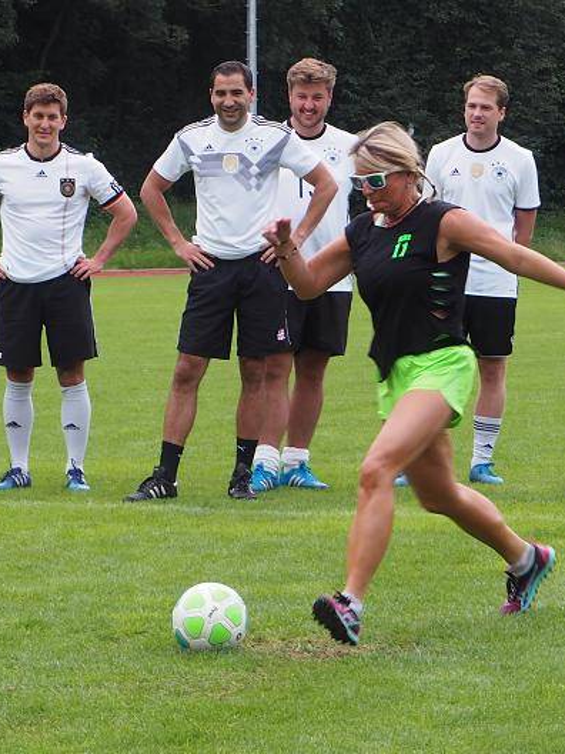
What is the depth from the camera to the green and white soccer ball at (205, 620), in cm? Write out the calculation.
Edges: (170, 616), (249, 616)
True size across the line of sight ≈ 26.3 cm
Size in the image = 249 - 170 = 79 px
Focal length ≈ 3420 px
Distance = focal length × true size / size in the image = 3420 × 26.3 / 79 = 1138.6 cm
